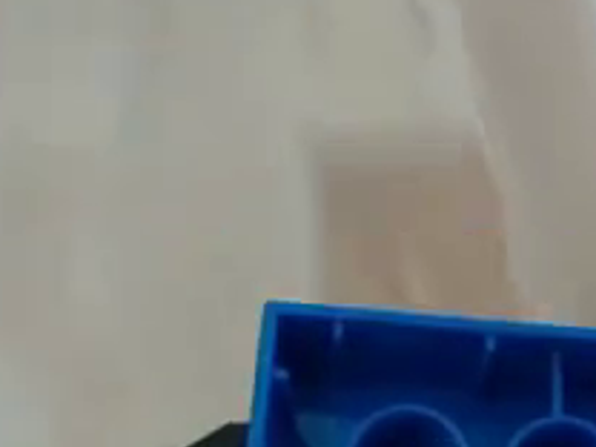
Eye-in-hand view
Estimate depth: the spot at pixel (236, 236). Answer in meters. Close to 0.223 m.
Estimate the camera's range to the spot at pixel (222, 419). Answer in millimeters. Around 195 mm.
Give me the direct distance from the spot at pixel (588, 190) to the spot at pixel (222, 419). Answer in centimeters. Best guess: 11.1 cm.
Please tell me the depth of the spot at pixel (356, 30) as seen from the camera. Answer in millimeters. Somewhere near 268 mm.
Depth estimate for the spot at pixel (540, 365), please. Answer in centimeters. The camera is 9.4 cm from the spot at pixel (540, 365).
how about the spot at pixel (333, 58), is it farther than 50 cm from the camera No.
